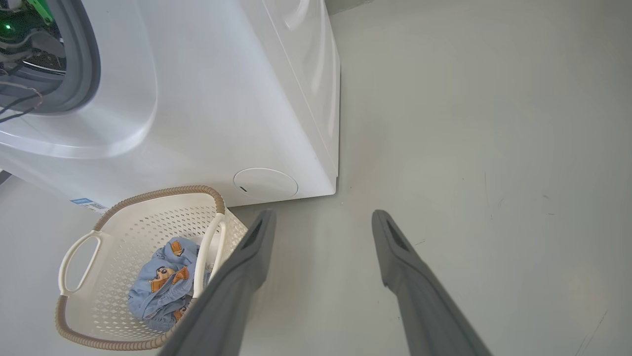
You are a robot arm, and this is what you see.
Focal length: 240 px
<question>Report the depth value at the washing machine at (222, 99). Tell me briefly.</question>
<answer>The washing machine at (222, 99) is at a depth of 25.9 centimetres.</answer>
<question>how far is it the washing machine at (222, 99) to point (362, 19)
Tell me briefly.</question>
<answer>The 3D distance between the washing machine at (222, 99) and point (362, 19) comes to 66.2 centimetres.</answer>
<question>depth check: point (542, 290) beyond point (516, 186)? Answer yes or no.</question>
<answer>No.</answer>
<question>whether point (362, 19) is farther from the viewer than point (556, 159)
Answer yes or no.</question>
<answer>Yes.</answer>
<question>distance camera point (364, 324)
Tell me briefly.</question>
<answer>Looking through the camera, point (364, 324) is about 32.3 centimetres away.</answer>
<question>Camera-to-point (187, 141) range? Tell me briefly.</question>
<answer>In camera coordinates, point (187, 141) has a depth of 32.1 centimetres.</answer>
<question>Find the depth of point (338, 302). Tell me briefly.</question>
<answer>The estimated depth of point (338, 302) from the camera is 34.9 centimetres.</answer>
<question>Point (338, 302) and point (364, 324): distance? Tell me briefly.</question>
<answer>The distance from point (338, 302) to point (364, 324) is 4.5 centimetres.</answer>
